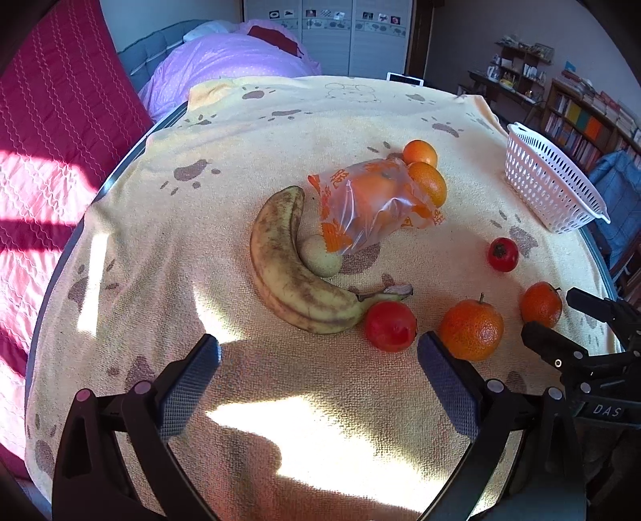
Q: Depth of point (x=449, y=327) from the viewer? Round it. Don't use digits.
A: Twelve centimetres.
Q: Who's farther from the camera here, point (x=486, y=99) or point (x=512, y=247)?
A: Point (x=486, y=99).
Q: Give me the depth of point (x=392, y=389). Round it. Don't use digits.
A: Twelve centimetres.
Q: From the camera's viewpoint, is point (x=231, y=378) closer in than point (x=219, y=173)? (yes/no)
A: Yes.
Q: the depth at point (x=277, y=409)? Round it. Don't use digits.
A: Eleven centimetres.
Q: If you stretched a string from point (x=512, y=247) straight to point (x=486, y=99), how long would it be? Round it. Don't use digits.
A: Three hundred fifty-one centimetres.
